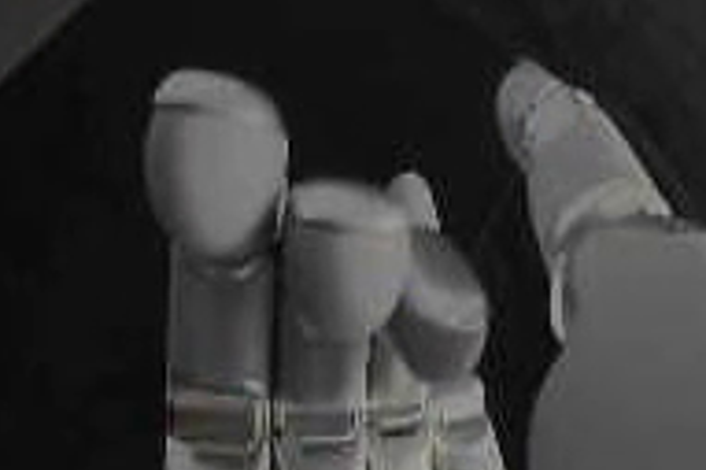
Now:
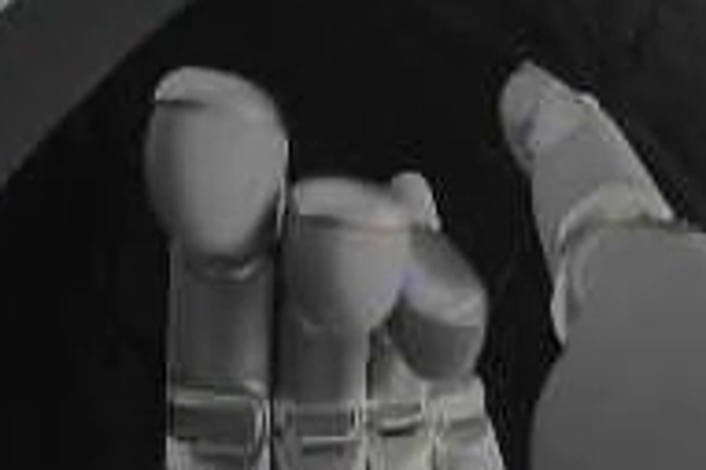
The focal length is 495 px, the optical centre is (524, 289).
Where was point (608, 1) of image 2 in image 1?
out of view
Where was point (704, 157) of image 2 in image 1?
[682, 141]
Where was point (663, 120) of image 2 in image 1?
[642, 101]
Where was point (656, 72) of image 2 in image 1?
[637, 53]
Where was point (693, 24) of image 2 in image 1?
[676, 8]
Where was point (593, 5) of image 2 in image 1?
out of view
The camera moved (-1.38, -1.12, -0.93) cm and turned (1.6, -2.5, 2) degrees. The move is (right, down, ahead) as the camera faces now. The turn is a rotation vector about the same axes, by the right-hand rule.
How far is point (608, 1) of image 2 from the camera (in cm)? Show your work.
Match in image 1: out of view, so can't triangulate
Estimated depth ≈ 106.3 cm
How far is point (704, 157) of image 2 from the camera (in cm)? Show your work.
Match in image 1: (682, 141)
Lens distortion: too large to triangulate
Estimated depth ≈ 110.7 cm
